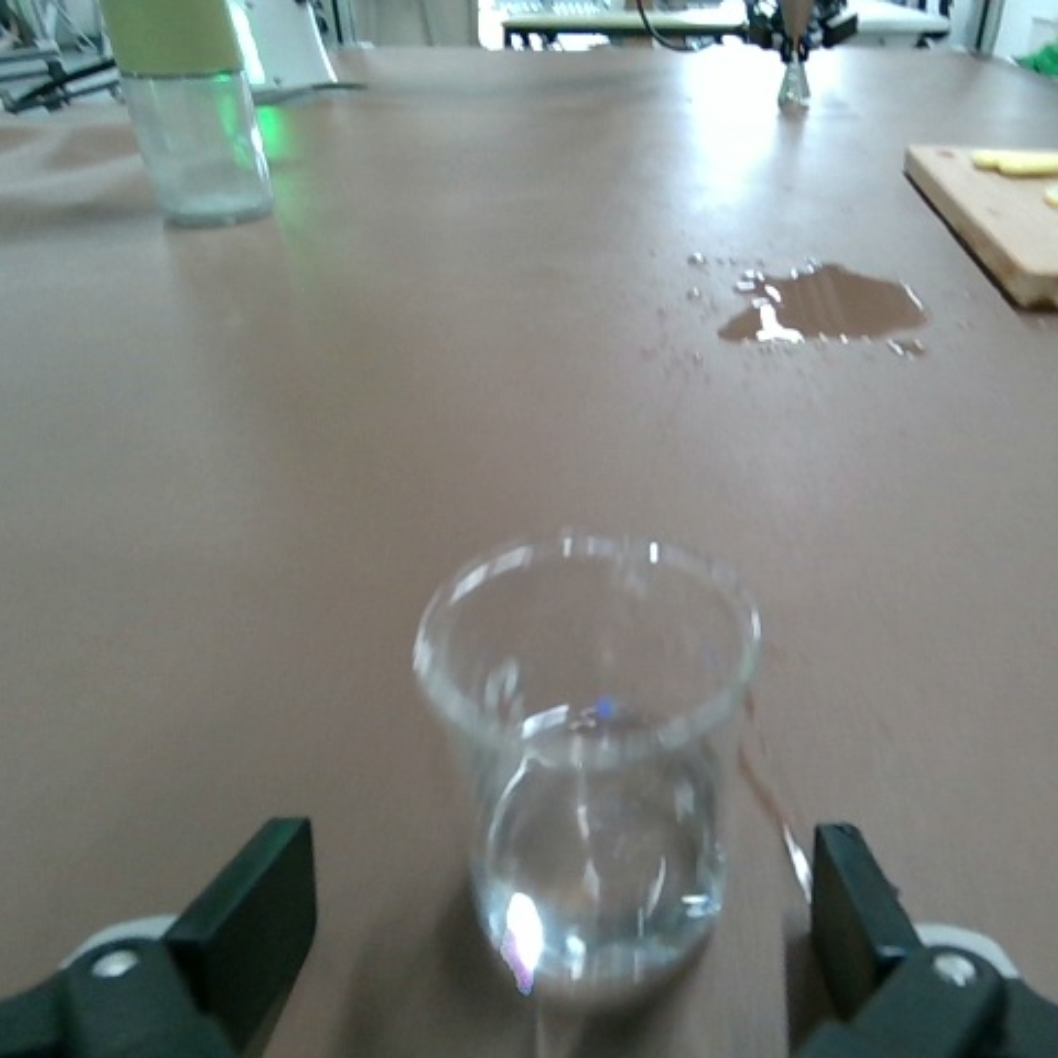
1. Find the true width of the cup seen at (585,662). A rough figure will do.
5 cm
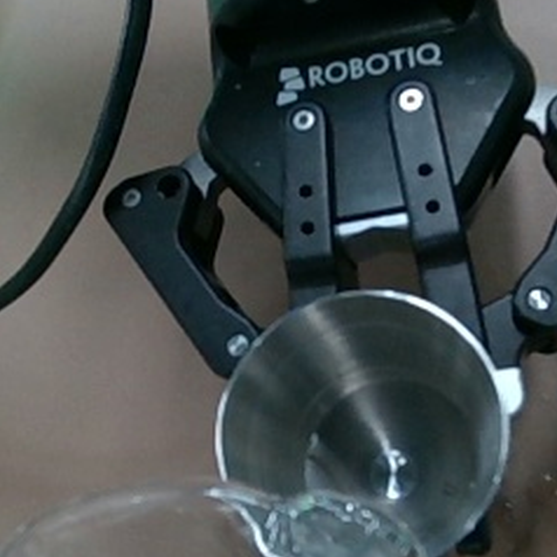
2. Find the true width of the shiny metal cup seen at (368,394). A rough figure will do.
5 cm
